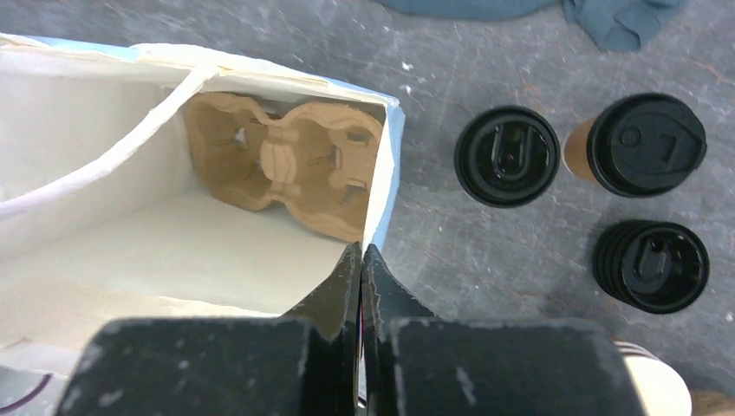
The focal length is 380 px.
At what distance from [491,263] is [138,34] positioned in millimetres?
484

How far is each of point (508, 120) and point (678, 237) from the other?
22.1cm

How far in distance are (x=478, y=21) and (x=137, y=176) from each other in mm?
361

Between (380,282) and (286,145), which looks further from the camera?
(286,145)

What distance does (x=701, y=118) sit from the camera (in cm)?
39.3

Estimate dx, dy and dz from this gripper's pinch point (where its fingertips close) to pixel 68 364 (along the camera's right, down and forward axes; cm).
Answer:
(-11.9, 4.6, 0.1)

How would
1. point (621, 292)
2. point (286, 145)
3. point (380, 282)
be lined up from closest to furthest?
point (380, 282) → point (286, 145) → point (621, 292)

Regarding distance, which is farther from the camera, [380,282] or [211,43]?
[211,43]

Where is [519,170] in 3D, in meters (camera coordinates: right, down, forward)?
(0.129, -0.033, 0.313)

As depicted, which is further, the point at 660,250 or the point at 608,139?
the point at 660,250

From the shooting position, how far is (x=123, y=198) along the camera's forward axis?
26.6 cm

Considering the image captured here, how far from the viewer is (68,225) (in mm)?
228

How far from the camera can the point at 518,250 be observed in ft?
1.384

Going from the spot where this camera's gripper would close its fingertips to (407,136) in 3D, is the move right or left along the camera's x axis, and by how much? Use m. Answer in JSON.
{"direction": "right", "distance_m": 0.049}

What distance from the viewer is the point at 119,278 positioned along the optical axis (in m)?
0.206

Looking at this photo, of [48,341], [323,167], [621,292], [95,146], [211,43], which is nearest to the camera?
[48,341]

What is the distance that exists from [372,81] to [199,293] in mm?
296

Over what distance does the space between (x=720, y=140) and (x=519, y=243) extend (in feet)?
0.762

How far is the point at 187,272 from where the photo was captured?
22.7 centimetres

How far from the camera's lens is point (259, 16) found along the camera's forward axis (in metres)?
0.417

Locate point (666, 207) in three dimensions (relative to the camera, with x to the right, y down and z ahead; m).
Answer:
(0.328, -0.002, 0.405)

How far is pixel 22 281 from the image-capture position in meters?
0.188

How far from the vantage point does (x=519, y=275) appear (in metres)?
0.425

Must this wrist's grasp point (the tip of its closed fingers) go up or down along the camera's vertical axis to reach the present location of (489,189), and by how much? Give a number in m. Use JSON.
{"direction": "up", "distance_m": 0.034}

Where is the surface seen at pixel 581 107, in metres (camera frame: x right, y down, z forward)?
(0.232, -0.109, 0.401)

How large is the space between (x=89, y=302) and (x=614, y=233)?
0.440 m

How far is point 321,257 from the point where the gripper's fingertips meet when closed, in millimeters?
140
